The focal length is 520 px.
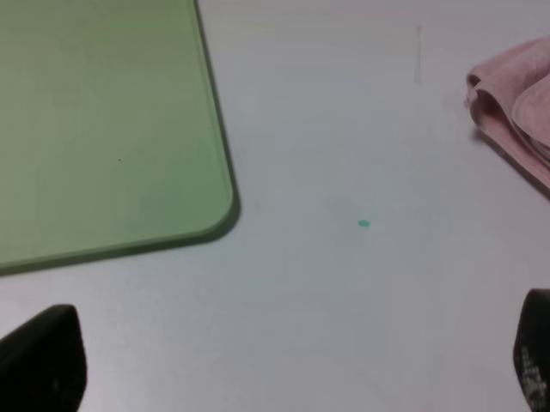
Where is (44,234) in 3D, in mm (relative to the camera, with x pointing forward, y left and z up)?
(393, 176, -19)

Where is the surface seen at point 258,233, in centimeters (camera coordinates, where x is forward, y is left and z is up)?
(40.4, 1.6, -1.9)

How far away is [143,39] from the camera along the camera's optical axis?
507mm

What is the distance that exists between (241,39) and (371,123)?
159mm

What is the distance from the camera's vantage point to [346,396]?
345 millimetres

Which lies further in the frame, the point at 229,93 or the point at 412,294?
the point at 229,93

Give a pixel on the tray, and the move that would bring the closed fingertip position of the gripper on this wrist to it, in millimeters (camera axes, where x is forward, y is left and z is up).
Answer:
(104,129), offset (323, 152, 98)

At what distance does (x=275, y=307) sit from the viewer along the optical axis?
1.226 ft

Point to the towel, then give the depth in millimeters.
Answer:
(516, 112), 421 millimeters

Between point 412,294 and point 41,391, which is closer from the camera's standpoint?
point 41,391

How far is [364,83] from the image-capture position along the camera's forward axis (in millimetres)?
495

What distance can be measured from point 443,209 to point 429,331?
4.14 inches

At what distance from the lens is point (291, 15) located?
54.1 cm

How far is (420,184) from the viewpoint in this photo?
1.431 feet

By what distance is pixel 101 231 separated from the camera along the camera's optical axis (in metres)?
0.396

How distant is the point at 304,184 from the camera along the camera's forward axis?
43.0 centimetres

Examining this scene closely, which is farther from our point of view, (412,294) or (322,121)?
(322,121)

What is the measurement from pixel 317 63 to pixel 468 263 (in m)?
0.236

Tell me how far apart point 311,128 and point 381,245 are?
4.98 inches
